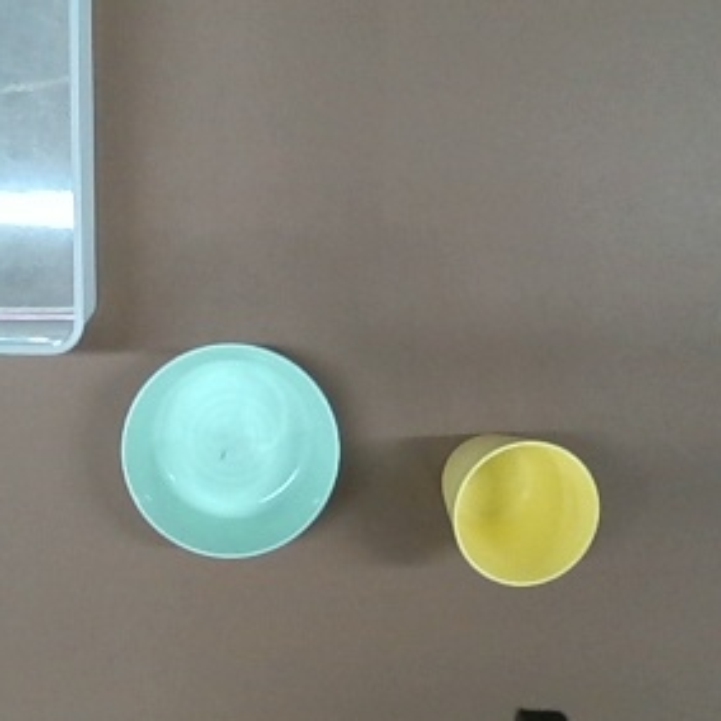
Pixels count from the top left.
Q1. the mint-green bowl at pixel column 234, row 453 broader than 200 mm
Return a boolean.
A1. false

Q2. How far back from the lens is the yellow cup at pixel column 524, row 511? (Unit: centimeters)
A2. 57.2

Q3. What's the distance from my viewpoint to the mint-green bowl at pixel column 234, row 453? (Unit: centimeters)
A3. 58.2

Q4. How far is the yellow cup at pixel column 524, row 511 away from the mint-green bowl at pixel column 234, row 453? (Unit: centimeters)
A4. 17.2

